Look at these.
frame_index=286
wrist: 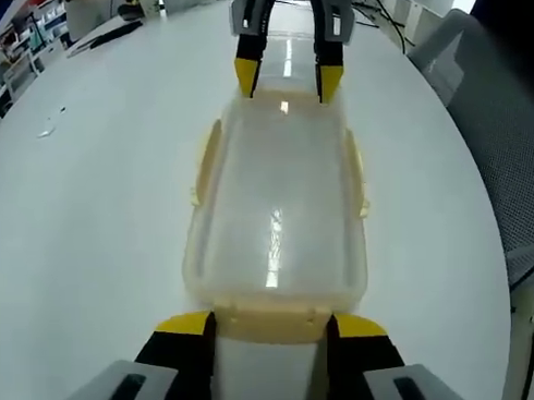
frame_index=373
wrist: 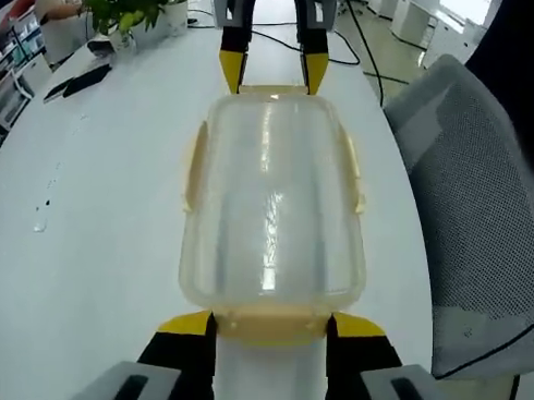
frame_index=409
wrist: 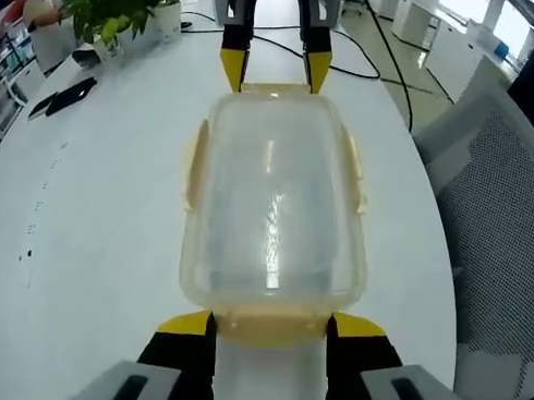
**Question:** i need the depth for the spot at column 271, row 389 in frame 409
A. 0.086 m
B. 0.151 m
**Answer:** B

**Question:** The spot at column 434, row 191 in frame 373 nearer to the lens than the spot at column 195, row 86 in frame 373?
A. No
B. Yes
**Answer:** B

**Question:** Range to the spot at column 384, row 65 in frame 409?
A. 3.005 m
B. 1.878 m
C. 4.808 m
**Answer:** B

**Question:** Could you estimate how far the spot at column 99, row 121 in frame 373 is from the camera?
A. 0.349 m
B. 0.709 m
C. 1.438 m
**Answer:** A

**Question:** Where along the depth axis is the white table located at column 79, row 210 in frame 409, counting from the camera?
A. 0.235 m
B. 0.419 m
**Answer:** A

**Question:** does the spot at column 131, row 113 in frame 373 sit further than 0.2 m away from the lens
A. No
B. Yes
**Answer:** B

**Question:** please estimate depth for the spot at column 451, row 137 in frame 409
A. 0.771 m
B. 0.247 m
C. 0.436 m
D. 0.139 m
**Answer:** B

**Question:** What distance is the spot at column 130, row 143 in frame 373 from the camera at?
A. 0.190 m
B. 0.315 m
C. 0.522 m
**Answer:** B

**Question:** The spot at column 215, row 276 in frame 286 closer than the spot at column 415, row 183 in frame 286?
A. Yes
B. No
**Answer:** A

